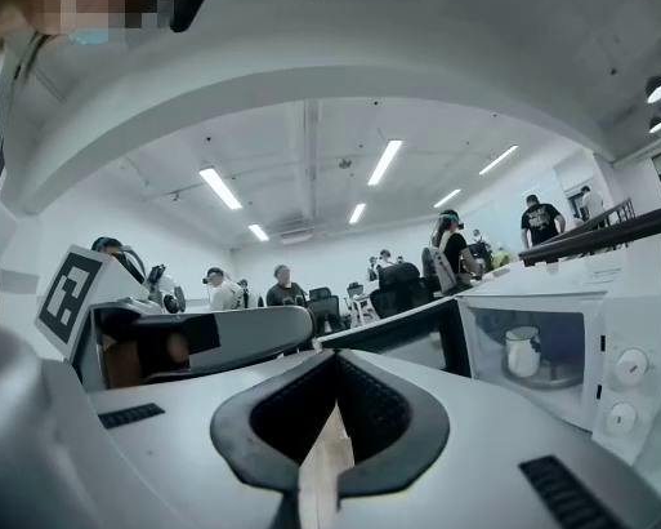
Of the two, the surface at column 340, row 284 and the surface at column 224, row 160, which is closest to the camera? The surface at column 224, row 160.
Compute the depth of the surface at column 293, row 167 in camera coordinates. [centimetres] 317 centimetres.
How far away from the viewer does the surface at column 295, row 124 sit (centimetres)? 227 centimetres.
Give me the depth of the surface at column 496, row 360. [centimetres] 37 centimetres.
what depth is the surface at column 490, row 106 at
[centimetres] 96 centimetres.
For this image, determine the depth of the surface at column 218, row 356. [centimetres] 9 centimetres.
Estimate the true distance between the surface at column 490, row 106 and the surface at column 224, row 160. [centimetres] 333 centimetres.
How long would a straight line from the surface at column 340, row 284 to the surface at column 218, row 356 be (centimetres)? 501 centimetres.
